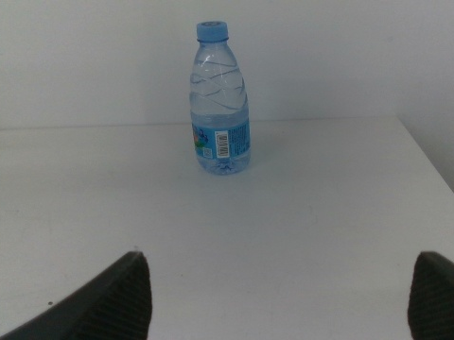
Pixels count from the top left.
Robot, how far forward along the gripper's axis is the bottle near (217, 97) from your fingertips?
0.359 metres.
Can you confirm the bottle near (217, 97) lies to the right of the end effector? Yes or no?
No.
